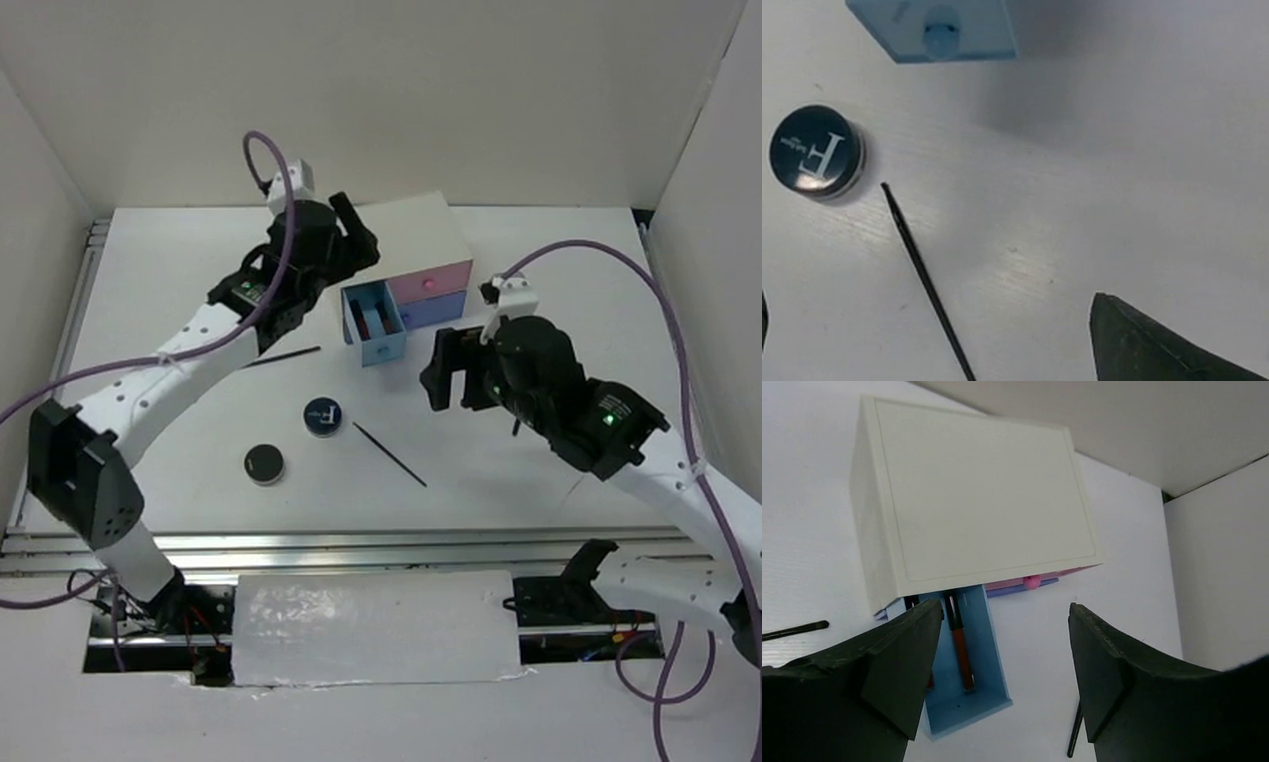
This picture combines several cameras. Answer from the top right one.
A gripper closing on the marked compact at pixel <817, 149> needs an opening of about 0.07 m.
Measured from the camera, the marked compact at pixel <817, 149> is 0.42 m away.
